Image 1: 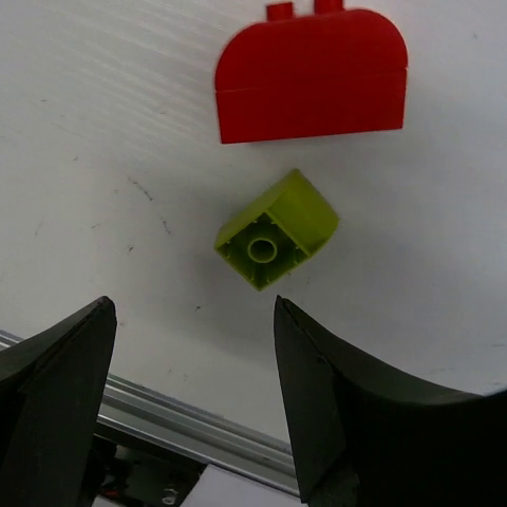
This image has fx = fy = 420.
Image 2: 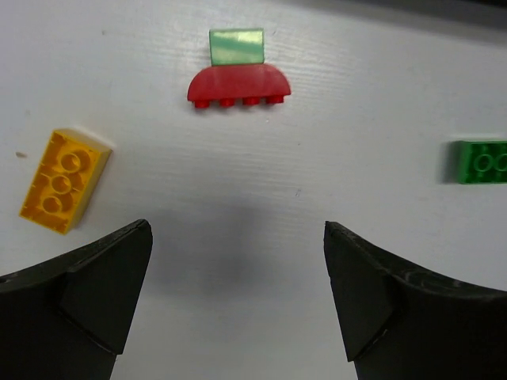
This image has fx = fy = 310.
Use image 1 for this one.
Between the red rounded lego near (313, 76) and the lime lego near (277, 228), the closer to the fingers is the lime lego.
